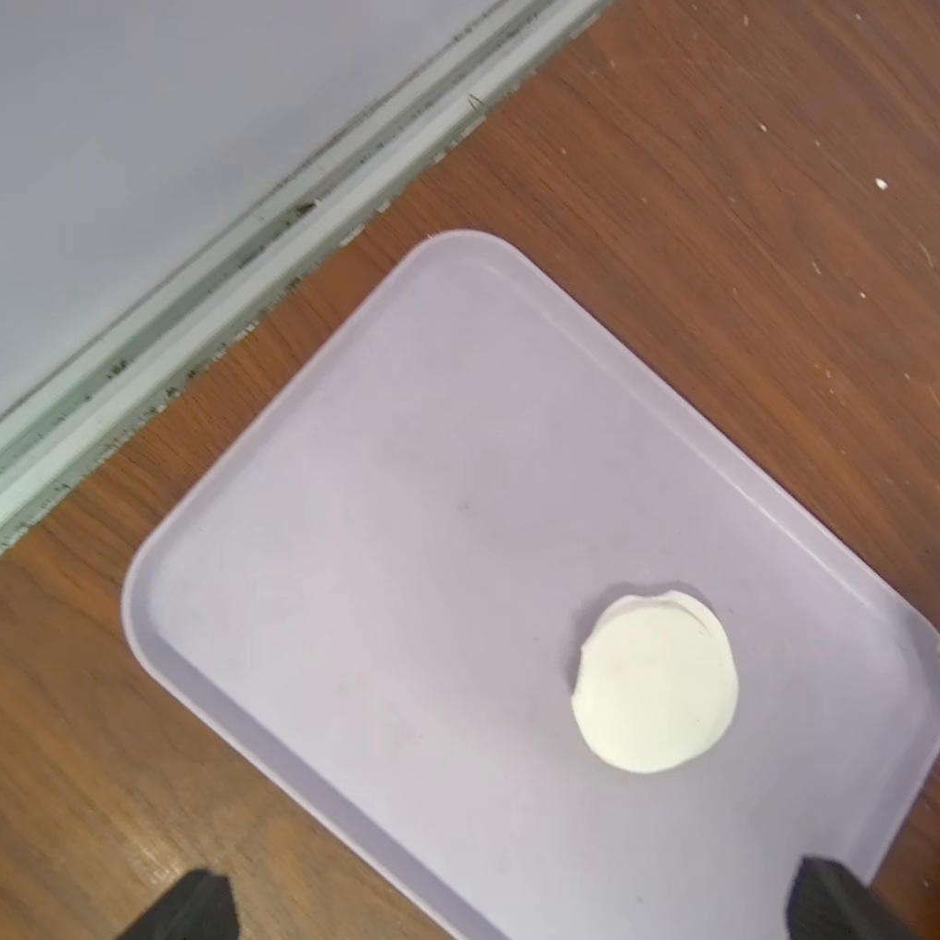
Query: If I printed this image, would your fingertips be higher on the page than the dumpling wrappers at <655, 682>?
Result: No.
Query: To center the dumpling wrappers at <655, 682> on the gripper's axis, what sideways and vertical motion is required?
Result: To line the gripper up with the dumpling wrappers at <655, 682> in its own frame, it should move 76 millimetres to the right and 93 millimetres down.
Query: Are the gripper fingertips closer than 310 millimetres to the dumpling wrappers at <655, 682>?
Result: Yes
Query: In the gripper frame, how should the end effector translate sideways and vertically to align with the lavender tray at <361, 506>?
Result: The in-plane displacement from the gripper axis to the lavender tray at <361, 506> amounts to 51 millimetres to the left and 29 millimetres down.
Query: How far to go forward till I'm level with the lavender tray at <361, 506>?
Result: 181 millimetres ahead.
